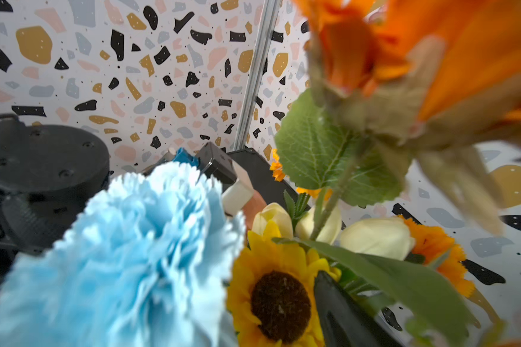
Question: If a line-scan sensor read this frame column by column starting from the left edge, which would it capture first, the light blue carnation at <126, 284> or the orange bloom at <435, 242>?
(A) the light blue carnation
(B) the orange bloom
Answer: A

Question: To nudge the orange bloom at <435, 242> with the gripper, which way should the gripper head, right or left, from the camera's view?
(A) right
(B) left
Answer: A

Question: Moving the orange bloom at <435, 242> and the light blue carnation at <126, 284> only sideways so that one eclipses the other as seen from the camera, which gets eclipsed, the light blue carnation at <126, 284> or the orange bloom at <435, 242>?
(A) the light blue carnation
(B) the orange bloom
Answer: B

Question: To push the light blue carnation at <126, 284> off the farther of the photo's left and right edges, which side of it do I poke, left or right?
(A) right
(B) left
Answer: B

